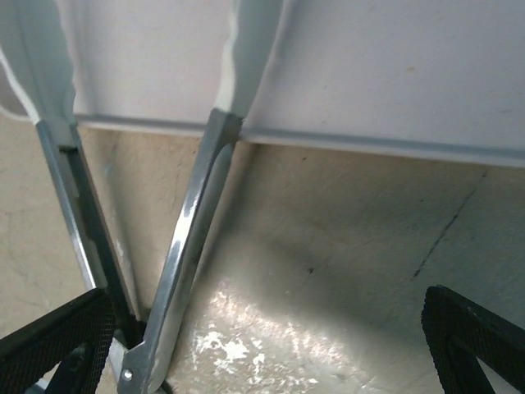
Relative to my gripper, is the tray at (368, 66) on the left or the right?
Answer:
right
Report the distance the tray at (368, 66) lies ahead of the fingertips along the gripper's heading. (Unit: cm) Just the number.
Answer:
7.8
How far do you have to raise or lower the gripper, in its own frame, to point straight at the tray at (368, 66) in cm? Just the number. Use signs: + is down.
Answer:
-5.9
